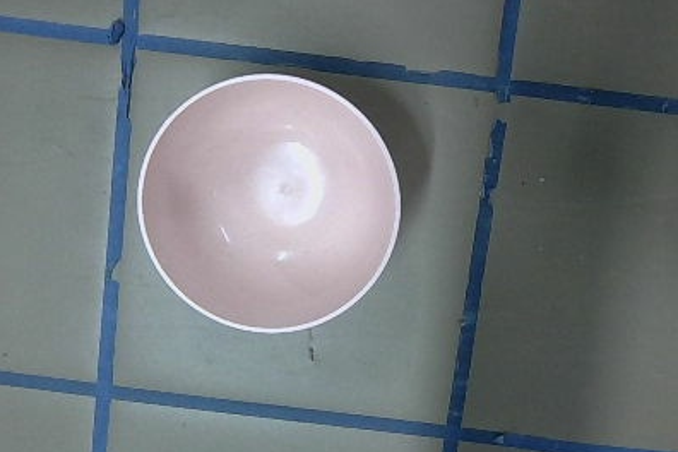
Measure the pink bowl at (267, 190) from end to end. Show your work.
Actual size ≈ 14.6 cm
Endpoints: (139, 203), (399, 203)
Size in the image = 399 - 139 = 260 px
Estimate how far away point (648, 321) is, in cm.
52.3
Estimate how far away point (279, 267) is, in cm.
50.4
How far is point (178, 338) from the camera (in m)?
0.53
